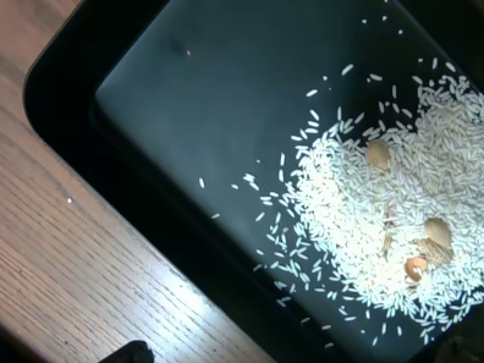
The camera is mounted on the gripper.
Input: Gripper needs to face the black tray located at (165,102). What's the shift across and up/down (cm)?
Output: 7.2 cm to the left, 3.4 cm up.
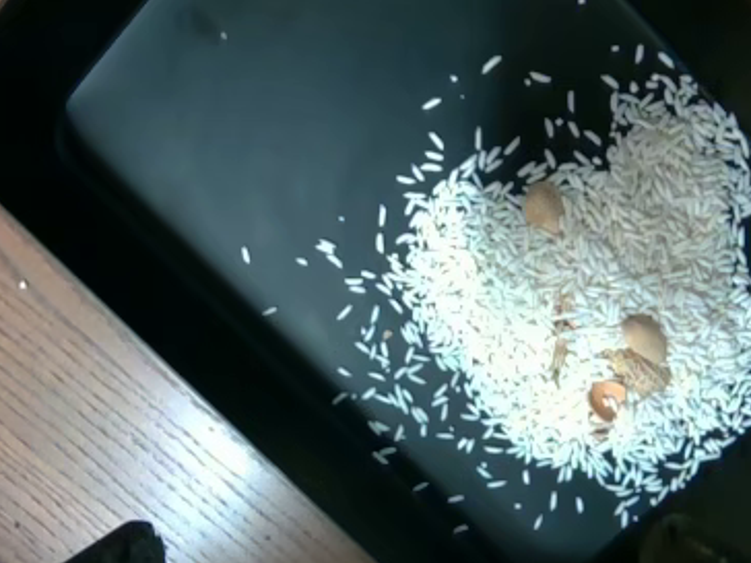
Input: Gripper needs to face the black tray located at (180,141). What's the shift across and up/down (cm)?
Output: 7.4 cm to the left, 2.6 cm up.
